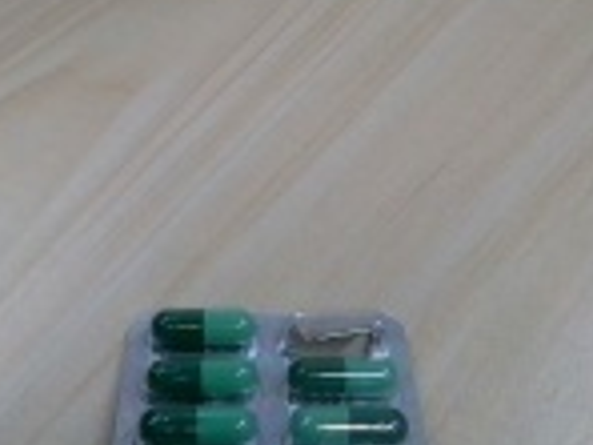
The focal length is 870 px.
Pixel (142, 438): more than 70 millimeters from the lens or not? Yes or no?
=> yes
What's the depth of pixel (562, 46) in this frame in millimetres? Digits only.
=> 243
Looking at this photo, what's the depth of pixel (22, 282) in millimetres? Digits only.
=> 189
i need the depth for pixel (226, 146)
(Unit: millimetres) Digits only.
=> 216
I want to know how far pixel (258, 270) is from the camera. (Unit: millimetres) Digits only.
=> 196
Which is farther away in this picture, pixel (170, 190) or pixel (182, 18)?
=> pixel (182, 18)
